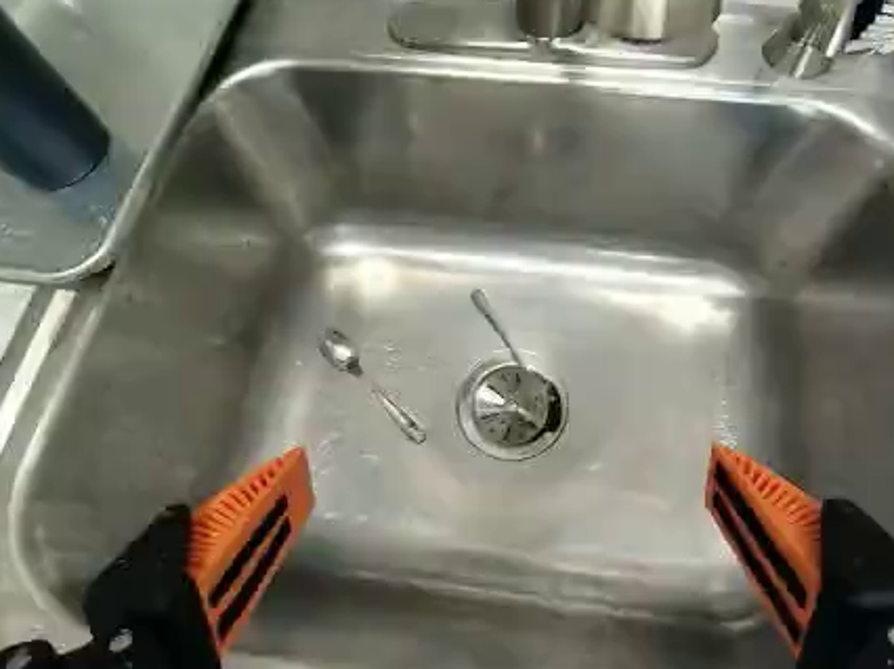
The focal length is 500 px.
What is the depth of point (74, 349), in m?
0.313
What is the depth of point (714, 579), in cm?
44.5
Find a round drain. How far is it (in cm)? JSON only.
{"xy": [511, 407], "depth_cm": 51.4}
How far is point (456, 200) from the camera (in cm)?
50.8
